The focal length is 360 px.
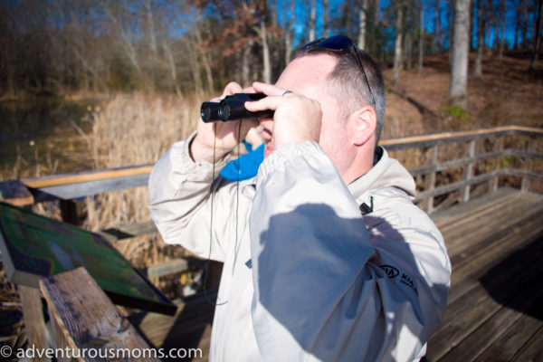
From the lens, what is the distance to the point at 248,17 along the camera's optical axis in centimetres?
1270

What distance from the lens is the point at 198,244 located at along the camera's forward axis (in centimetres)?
134

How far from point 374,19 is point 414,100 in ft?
15.4

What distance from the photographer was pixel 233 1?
13844 mm

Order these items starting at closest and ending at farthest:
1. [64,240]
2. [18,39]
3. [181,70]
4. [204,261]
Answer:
1. [64,240]
2. [204,261]
3. [18,39]
4. [181,70]

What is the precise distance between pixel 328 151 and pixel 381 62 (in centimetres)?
2757

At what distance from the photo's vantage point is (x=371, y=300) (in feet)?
2.20

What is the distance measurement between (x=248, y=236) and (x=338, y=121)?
0.44 m

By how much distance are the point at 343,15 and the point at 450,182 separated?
20969 mm

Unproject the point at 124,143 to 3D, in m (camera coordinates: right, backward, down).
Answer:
(-2.03, -4.99, -0.52)

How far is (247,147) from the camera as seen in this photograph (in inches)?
102

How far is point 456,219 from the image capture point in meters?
3.51

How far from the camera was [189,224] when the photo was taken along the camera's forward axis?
130cm

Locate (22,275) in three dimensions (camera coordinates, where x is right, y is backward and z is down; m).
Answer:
(-0.75, -1.08, 0.28)

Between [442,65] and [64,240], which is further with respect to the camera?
[442,65]

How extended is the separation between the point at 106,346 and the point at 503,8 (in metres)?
34.7

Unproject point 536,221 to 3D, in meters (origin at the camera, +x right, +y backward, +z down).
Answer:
(2.58, -3.52, 0.39)

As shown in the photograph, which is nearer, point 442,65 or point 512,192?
point 512,192

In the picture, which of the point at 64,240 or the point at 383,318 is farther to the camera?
the point at 64,240

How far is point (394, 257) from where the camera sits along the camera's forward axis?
2.55ft

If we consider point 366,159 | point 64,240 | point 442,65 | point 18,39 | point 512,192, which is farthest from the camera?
point 442,65

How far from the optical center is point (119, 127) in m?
6.34

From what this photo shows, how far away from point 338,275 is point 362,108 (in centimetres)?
59
